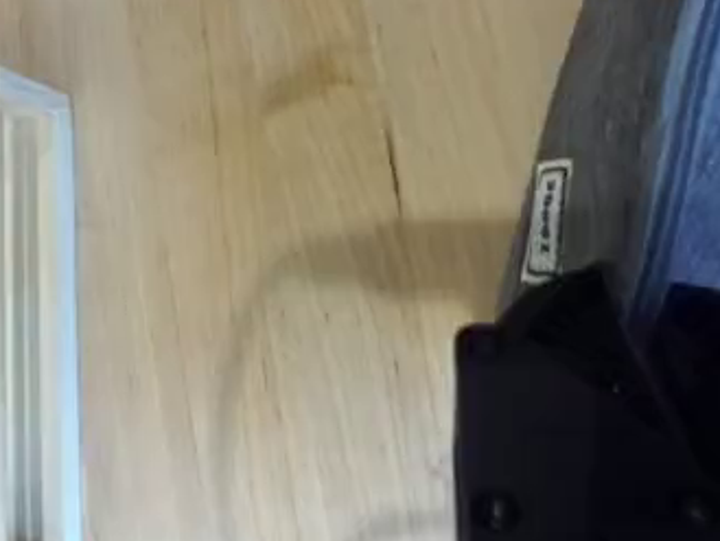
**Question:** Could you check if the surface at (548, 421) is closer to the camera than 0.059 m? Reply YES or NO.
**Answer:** NO.

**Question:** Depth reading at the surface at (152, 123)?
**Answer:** Roughly 0.320 m.

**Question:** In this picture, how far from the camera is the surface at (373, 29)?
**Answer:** Roughly 0.299 m.

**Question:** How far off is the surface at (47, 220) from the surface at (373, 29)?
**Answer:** Roughly 0.145 m.

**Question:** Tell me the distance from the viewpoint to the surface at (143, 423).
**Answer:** Roughly 0.313 m.

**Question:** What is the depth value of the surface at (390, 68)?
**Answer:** Roughly 0.296 m.

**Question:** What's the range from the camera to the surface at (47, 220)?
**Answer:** Roughly 0.318 m.

